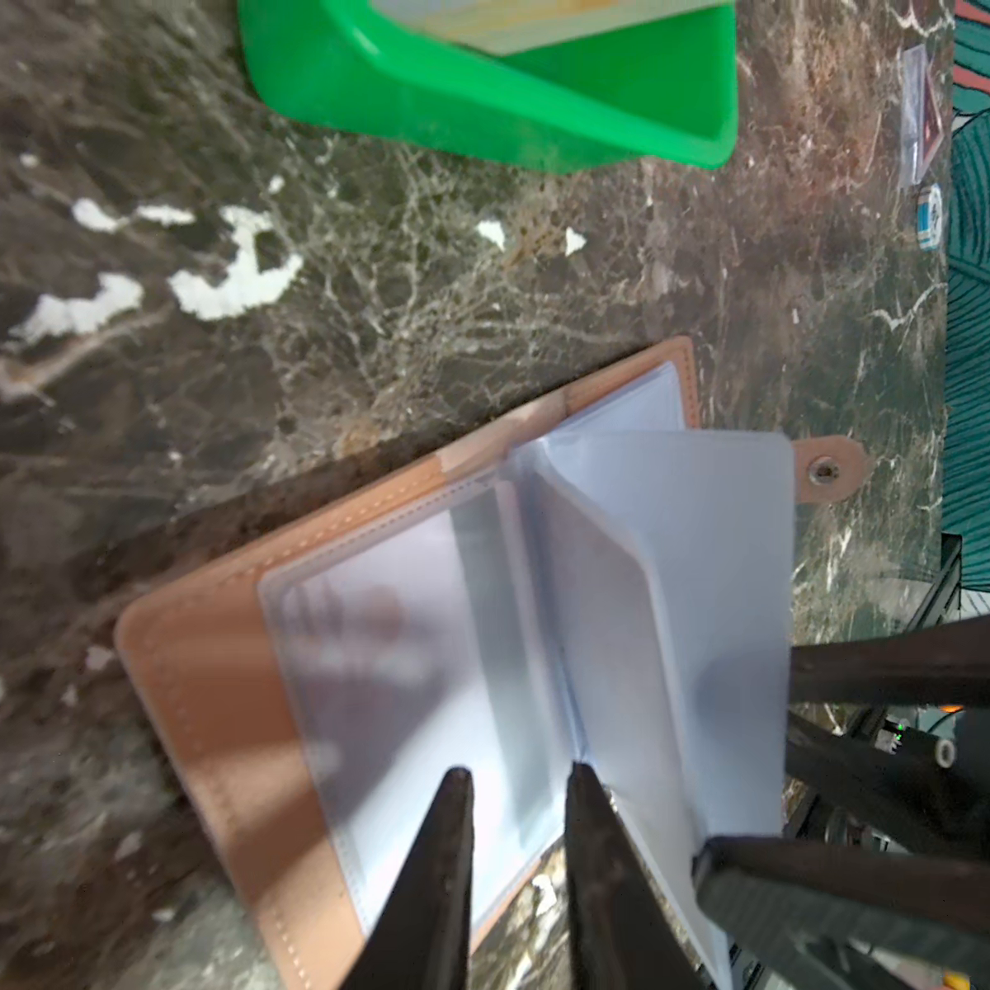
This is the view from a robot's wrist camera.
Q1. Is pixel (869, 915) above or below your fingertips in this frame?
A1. Pixel (869, 915) appears below the fingertips in the frame.

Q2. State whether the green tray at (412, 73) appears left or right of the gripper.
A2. The green tray at (412, 73)? left.

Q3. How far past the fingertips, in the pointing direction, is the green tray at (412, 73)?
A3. Close to 1.7 cm.

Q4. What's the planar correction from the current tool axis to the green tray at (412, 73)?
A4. It's 1.1 cm left and 9.8 cm up.

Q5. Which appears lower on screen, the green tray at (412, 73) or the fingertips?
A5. The fingertips are lower in the image.

